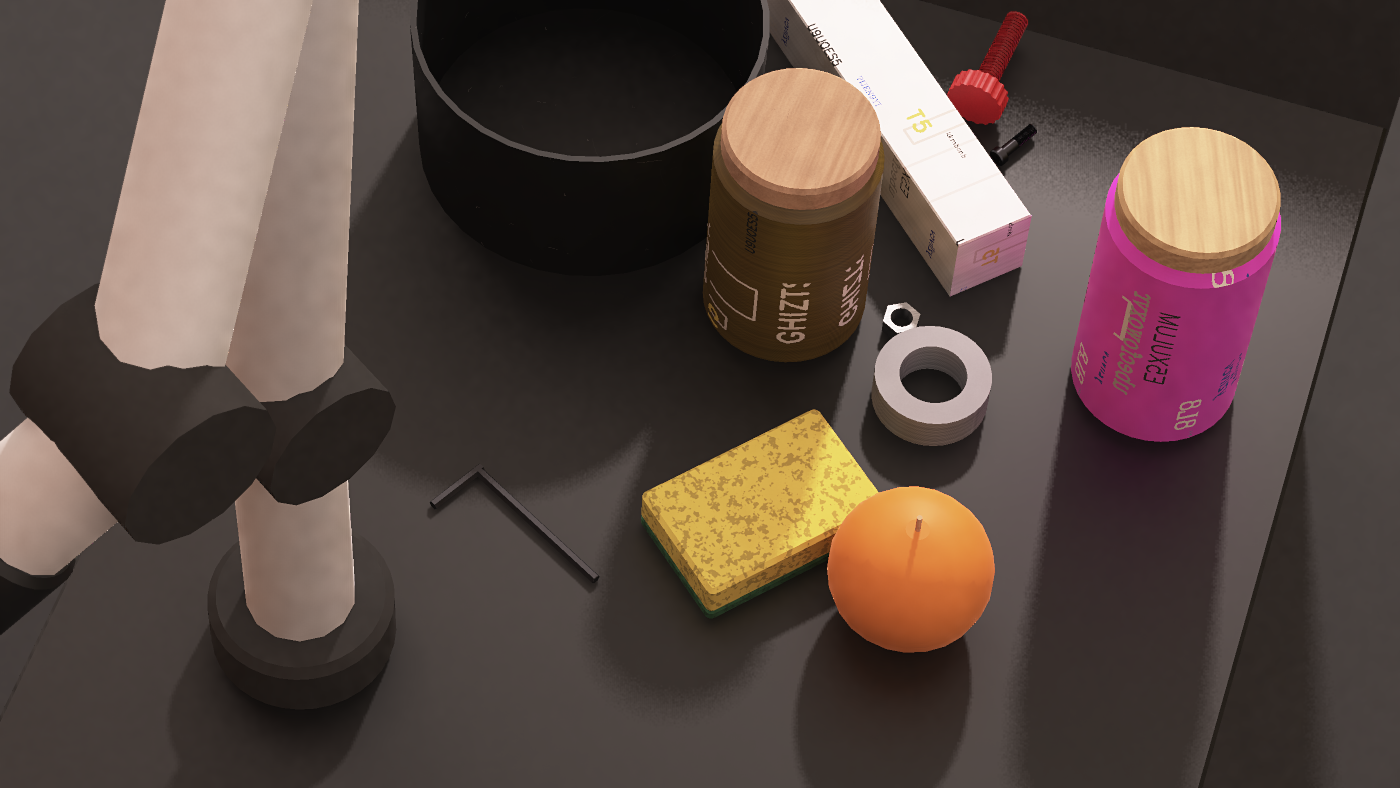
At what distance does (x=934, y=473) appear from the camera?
1797 millimetres

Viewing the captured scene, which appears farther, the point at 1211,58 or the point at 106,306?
the point at 1211,58

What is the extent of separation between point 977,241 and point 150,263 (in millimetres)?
616

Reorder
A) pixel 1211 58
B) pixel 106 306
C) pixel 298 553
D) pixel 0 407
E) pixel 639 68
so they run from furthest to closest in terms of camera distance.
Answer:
pixel 0 407
pixel 1211 58
pixel 639 68
pixel 298 553
pixel 106 306

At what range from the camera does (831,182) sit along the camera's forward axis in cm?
171.7

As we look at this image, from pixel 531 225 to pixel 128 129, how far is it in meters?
1.106

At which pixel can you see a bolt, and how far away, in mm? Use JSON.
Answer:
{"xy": [1012, 145], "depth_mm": 1895}

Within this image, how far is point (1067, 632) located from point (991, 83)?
0.972ft

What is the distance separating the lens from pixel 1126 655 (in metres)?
1.747

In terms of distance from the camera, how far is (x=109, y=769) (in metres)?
1.694

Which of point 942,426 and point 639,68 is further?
point 639,68

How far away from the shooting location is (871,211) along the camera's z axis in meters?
1.753

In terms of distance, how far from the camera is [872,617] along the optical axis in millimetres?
1702

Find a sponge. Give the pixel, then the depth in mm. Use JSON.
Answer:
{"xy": [756, 512], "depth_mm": 1752}

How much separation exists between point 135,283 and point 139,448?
0.056m

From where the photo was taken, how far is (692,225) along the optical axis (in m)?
1.846

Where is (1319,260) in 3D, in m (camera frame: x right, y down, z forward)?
(0.302, -0.065, 1.874)

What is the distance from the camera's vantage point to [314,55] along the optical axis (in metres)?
1.370

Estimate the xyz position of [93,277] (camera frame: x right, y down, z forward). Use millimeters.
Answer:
(-440, -84, 2790)
